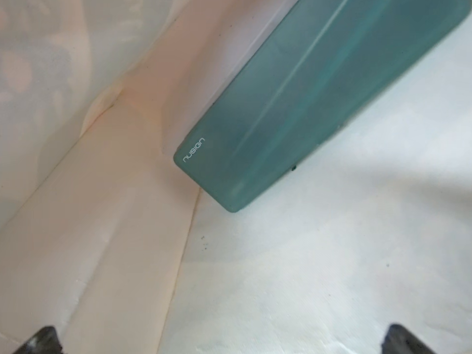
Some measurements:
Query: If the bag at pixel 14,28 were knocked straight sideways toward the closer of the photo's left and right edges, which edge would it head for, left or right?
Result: Left.
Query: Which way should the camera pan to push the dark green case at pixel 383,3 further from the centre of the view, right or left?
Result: Left.
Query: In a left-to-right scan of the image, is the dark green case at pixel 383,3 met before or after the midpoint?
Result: After.
